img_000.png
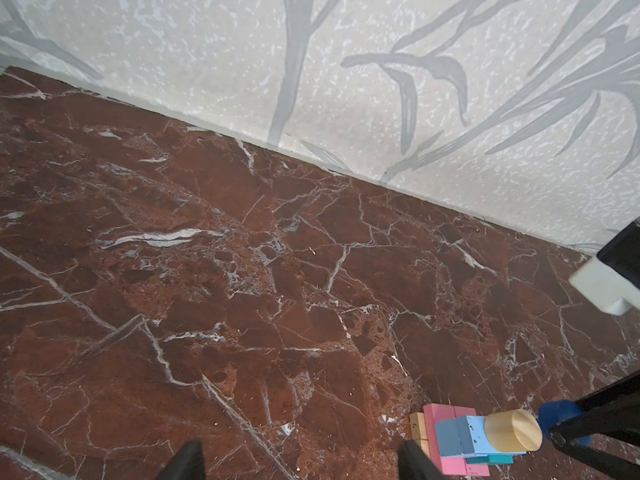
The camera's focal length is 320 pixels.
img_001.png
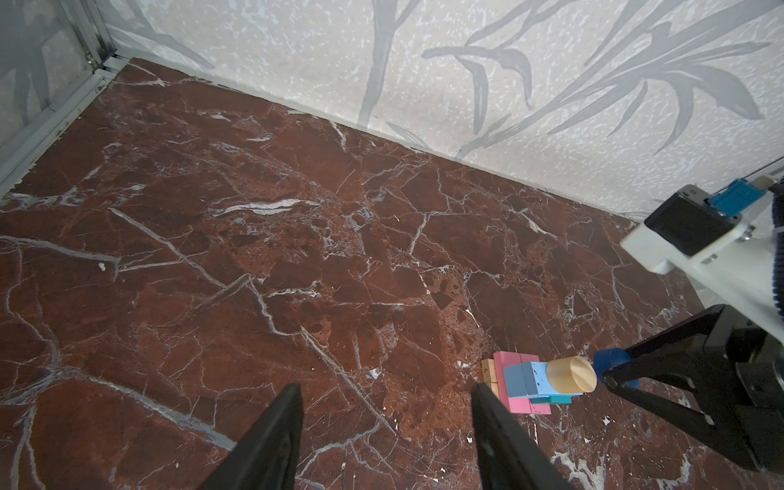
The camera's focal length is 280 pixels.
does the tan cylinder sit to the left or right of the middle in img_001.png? right
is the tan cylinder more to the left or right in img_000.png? right
